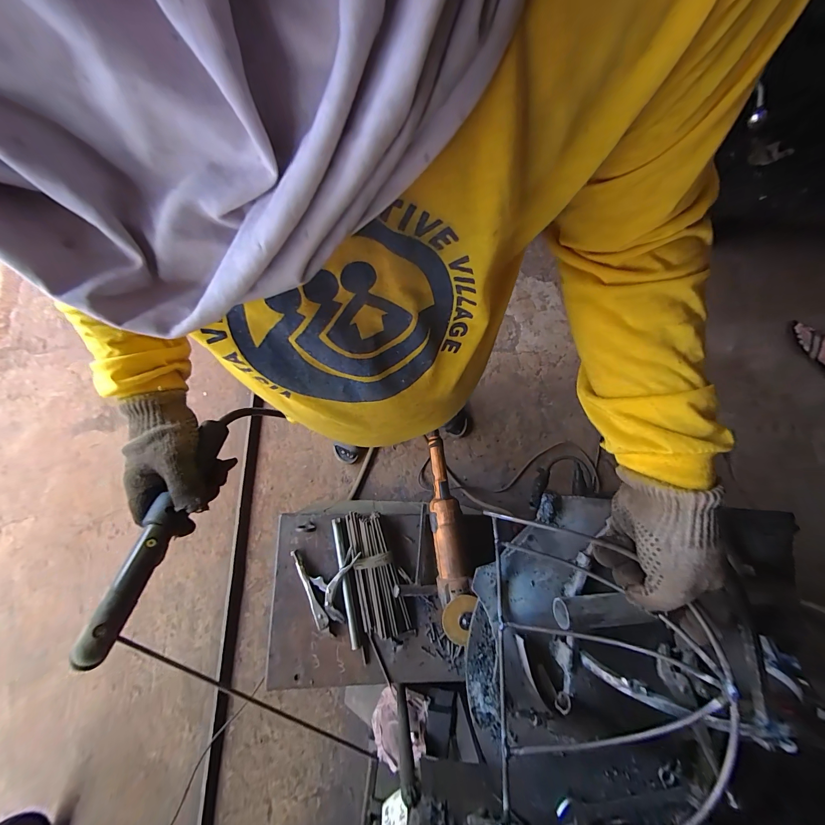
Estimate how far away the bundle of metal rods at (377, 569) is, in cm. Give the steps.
Opposite edges: (365, 514), (390, 639)
True size parallel to the image plane ≈ 26.0 cm
Size in the image = √((390 − 365)² + (639 − 514)²) = 127 px
Focal length ≈ 350 px
Distance from the camera = focal length × true size / size in the image = 350 × 26.0 / 127 = 71.7 cm
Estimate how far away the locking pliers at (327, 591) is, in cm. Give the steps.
Opposite edges: (351, 554), (351, 648)
True size parallel to the image plane ≈ 18.7 cm
Size in the image = 648 − 554 = 94 px
Distance from the camera = focal length × true size / size in the image = 350 × 18.7 / 94 = 69.6 cm
